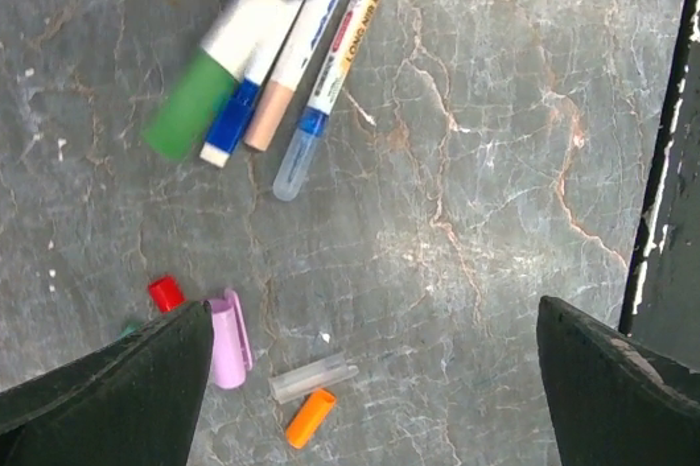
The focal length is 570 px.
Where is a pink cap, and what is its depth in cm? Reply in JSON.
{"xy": [233, 362], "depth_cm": 26.5}
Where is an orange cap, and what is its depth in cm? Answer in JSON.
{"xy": [318, 405], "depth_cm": 28.9}
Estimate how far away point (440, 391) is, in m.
0.307
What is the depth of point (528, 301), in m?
0.303
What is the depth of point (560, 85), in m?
0.279
